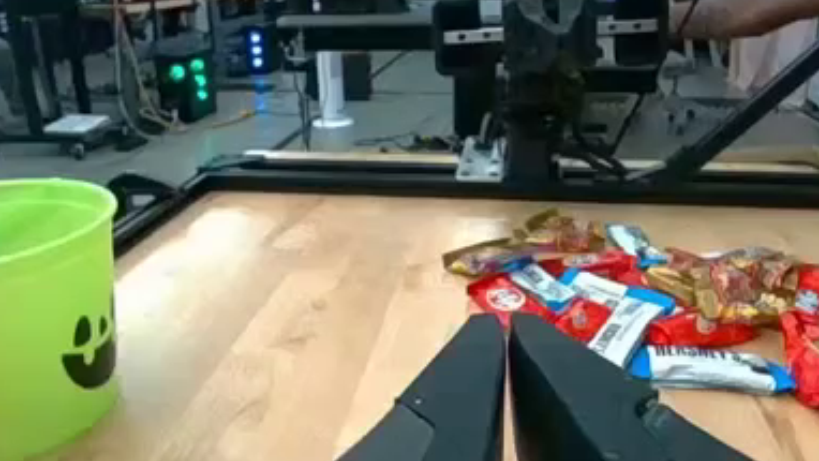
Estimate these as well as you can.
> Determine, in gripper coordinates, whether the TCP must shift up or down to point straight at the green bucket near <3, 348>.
Down.
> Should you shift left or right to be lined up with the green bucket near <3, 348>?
Left.
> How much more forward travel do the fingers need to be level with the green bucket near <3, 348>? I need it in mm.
193 mm.
